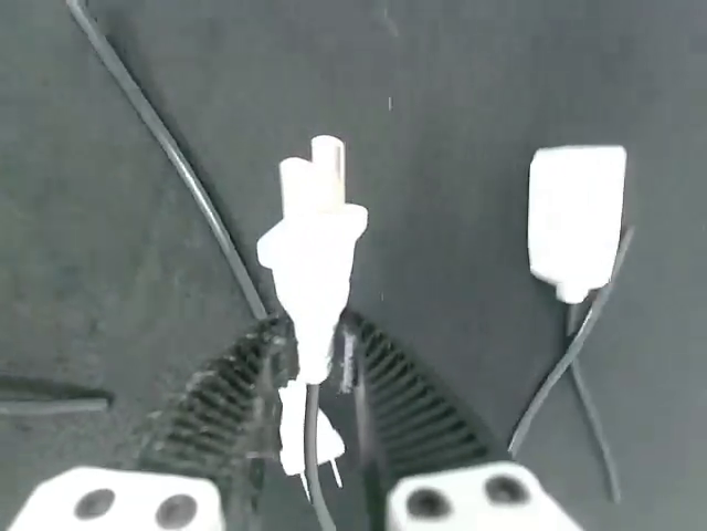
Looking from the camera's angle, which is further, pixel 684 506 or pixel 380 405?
pixel 684 506

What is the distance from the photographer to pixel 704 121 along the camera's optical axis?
0.214 metres

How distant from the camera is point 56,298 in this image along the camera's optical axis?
15.3 centimetres

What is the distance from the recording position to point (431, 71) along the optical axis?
0.578 ft

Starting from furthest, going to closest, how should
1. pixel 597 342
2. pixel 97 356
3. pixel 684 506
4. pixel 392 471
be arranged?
pixel 684 506 > pixel 597 342 > pixel 97 356 > pixel 392 471

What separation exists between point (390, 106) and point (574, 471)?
18.5 cm

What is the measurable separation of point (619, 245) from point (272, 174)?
0.150 meters

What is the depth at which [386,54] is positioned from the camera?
0.556ft

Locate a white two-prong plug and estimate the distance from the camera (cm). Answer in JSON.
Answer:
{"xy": [314, 238], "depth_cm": 12.2}

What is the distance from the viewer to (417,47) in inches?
6.81

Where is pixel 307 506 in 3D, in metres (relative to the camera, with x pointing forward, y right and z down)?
(0.194, -0.015, 0.095)

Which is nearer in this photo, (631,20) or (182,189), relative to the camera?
(182,189)

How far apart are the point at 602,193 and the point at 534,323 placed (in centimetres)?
6.3

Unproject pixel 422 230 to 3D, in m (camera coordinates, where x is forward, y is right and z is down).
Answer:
(0.187, 0.028, -0.010)

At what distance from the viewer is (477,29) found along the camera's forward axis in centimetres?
17.7

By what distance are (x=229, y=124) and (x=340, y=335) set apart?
0.251 feet

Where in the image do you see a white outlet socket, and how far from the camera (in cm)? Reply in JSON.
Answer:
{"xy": [576, 211], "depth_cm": 17.5}

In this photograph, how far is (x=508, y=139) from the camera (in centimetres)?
18.9

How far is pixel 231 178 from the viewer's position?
161 millimetres
